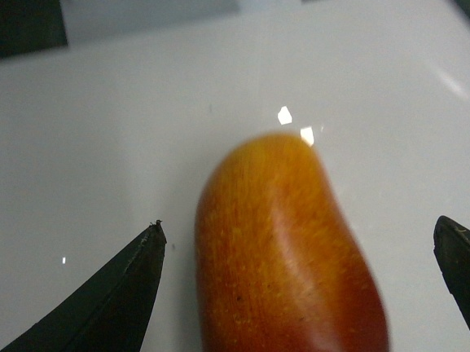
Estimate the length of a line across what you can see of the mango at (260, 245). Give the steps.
Real span ≈ 5.7 cm
Opposite edges: (196, 248), (354, 241)
Span in the image = √((354 − 196)² + (248 − 241)²) = 158 px
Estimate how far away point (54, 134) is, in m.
0.168
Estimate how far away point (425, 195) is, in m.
0.181
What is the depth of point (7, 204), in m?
0.152
